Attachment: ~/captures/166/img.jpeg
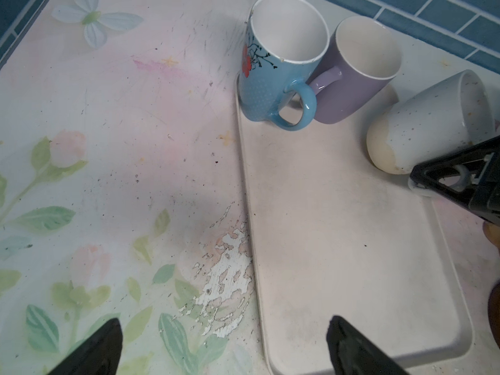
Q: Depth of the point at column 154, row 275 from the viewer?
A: 21.3 centimetres.
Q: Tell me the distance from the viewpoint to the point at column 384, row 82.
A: 26.5 centimetres.
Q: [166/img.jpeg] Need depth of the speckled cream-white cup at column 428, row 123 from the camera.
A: 25.6 centimetres.
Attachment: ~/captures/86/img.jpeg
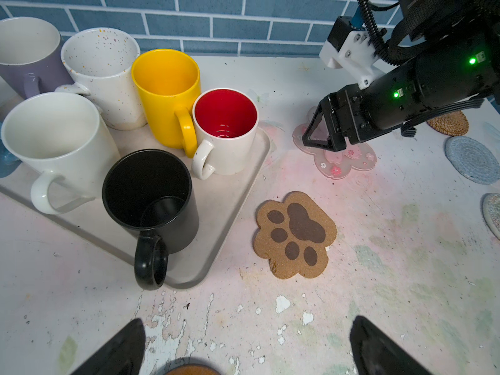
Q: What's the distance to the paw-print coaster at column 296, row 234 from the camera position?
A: 30.2 centimetres.
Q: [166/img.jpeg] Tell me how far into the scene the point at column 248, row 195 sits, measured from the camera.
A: 26.2 centimetres.
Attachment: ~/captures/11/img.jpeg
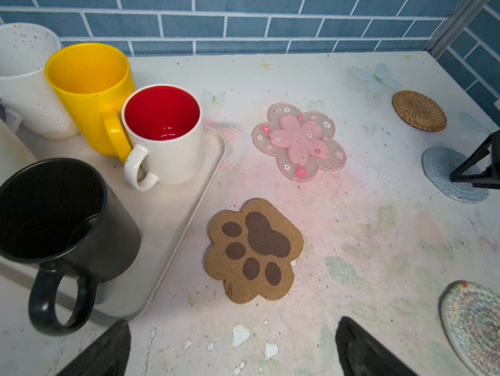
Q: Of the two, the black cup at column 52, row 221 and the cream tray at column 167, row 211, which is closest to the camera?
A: The black cup.
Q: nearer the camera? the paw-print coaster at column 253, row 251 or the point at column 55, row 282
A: The point at column 55, row 282.
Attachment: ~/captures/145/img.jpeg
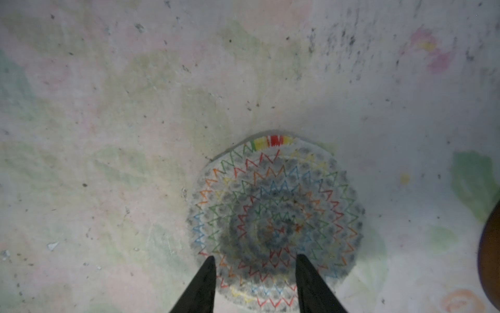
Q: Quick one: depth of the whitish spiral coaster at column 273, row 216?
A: 10.9 centimetres.
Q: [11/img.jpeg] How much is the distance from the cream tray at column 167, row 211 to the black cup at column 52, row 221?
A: 11.1 centimetres.
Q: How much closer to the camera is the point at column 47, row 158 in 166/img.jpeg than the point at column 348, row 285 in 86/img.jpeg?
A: 6.8 centimetres.
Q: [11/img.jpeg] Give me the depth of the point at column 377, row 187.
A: 34.7 centimetres.
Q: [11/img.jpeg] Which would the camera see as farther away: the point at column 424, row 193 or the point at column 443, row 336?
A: The point at column 424, row 193.
